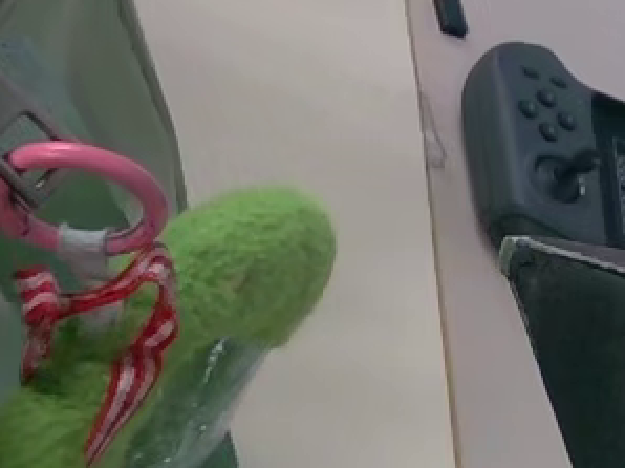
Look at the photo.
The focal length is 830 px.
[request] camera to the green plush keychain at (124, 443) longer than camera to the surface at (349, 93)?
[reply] no
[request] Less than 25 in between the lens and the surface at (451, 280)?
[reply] yes
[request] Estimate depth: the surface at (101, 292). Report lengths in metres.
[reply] about 0.101 m
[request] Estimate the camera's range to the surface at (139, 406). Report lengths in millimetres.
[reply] about 108 mm
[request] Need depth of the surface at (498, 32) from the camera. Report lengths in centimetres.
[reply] about 41.7 cm
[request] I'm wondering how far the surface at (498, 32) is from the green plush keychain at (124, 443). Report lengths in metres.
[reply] about 0.352 m
